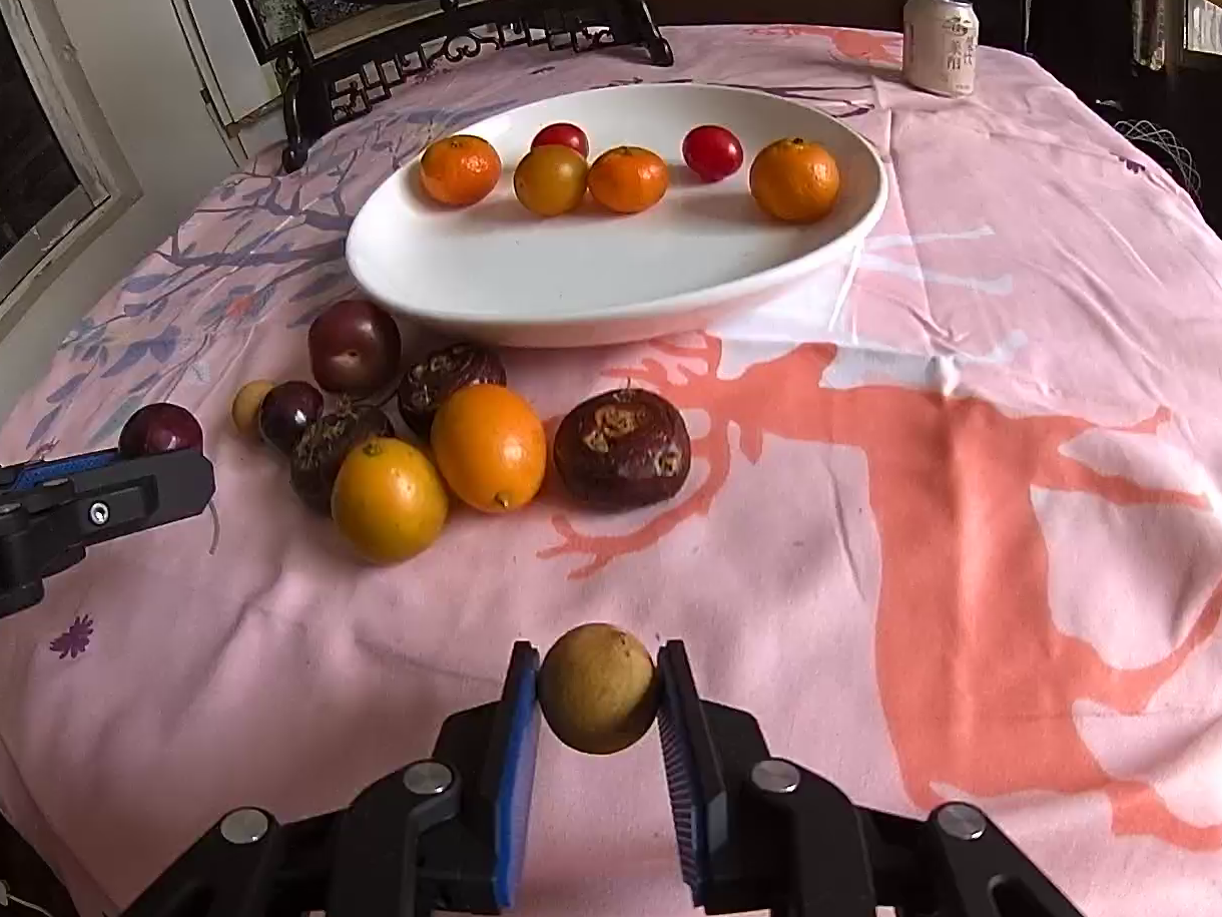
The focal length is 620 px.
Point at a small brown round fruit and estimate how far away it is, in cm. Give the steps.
Position in the image: (597, 680)
Opposite edges: (598, 623), (598, 754)
Size in the image = 754 − 623 = 131 px
True size ≈ 2.4 cm
Distance = focal length × true size ÷ size in the image = 620 × 2.4 ÷ 131 = 11.4 cm
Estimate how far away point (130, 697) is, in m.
0.17
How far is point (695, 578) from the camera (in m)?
0.17
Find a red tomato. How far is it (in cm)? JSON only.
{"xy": [713, 151], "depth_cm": 26.8}
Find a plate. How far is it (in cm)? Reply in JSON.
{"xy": [497, 274], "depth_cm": 26.1}
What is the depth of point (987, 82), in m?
0.38
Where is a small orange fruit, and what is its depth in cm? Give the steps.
Position in the image: (491, 450)
Opposite edges: (489, 385), (489, 511)
Size in the image = 511 − 385 = 126 px
True size ≈ 3.7 cm
Distance = focal length × true size ÷ size in the image = 620 × 3.7 ÷ 126 = 18.2 cm
